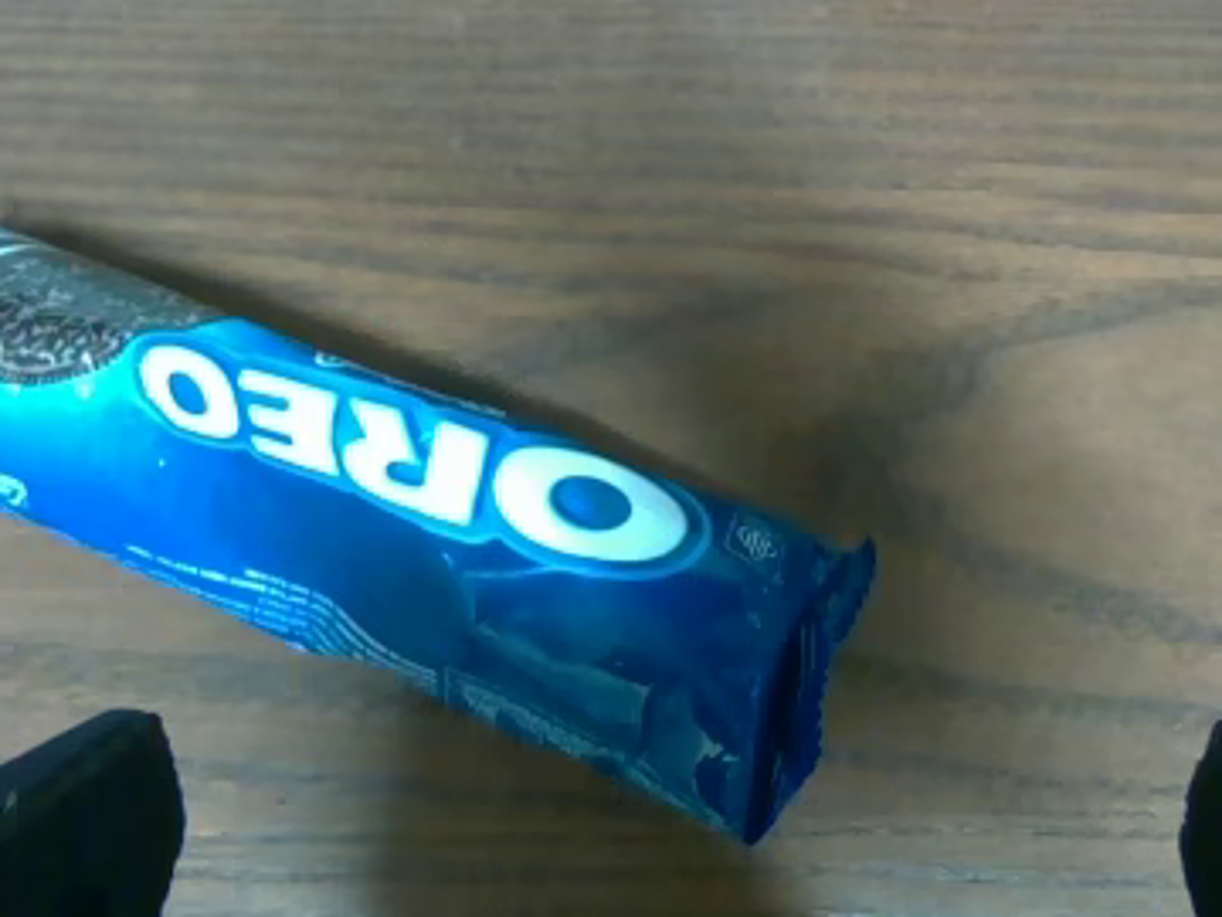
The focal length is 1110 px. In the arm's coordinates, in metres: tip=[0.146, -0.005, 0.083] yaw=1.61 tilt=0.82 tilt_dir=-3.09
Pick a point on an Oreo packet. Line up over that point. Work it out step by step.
Oreo packet: pixel (602, 606)
Going straight down, the gripper lands at: (669, 786)
Gap right in the image ≈ -0.010 m
Gap up in the image ≈ 0.024 m
Image right, in the arm's axes = (cos(yaw), sin(yaw)) = (cos(1.61), sin(1.61)) = (-0.039, 0.999)
Image up, in the arm's axes = (-sin(yaw), cos(yaw)) = (-0.999, -0.039)
Move = gap right × image right + gap up × image up = -0.010 × (-0.039, 0.999) + 0.024 × (-0.999, -0.039) = (-0.024, -0.011) m
Goal = tip + move = (0.146, -0.005) + (-0.024, -0.011) = (0.122, -0.016) m
Length of the move = √((-0.024)² + (-0.011)²) = 0.026 m
Already lined up (within 0.02 m)? 0.026 ≥ 0.02, so no
